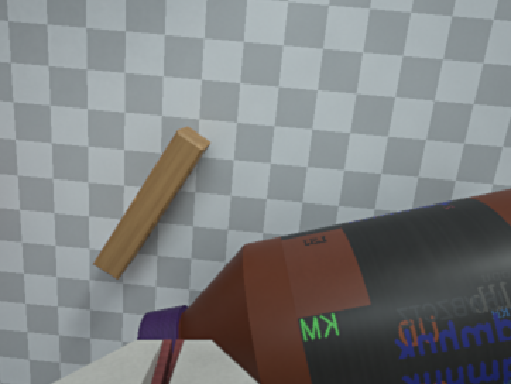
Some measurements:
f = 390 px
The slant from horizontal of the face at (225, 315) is 58 degrees.
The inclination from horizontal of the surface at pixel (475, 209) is 83 degrees.
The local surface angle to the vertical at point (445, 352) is 79 degrees.
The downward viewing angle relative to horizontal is 77 degrees.
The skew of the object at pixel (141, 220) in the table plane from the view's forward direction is 35 degrees.
